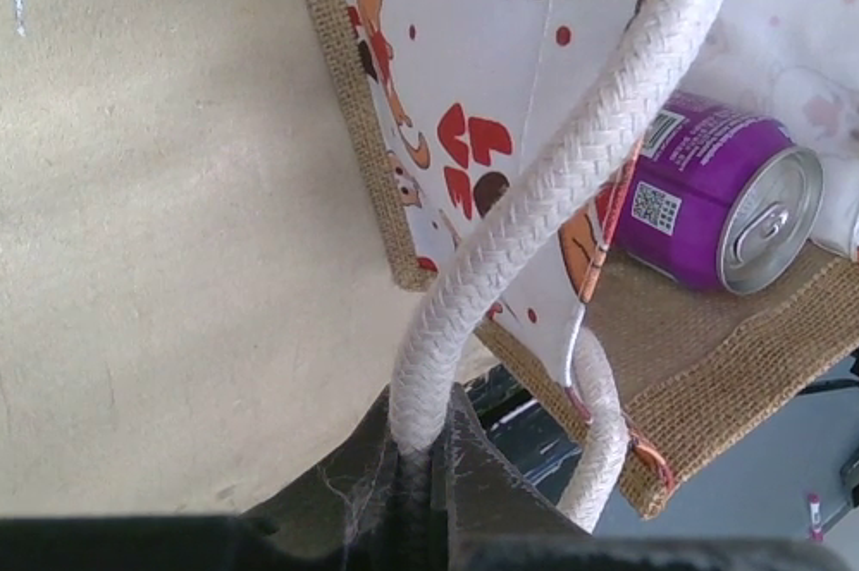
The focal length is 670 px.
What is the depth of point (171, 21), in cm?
20.1
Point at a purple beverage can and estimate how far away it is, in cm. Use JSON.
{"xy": [723, 196], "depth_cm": 21.3}
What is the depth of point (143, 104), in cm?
20.7
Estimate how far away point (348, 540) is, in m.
0.065
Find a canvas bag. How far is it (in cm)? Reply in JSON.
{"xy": [460, 67], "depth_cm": 15.7}
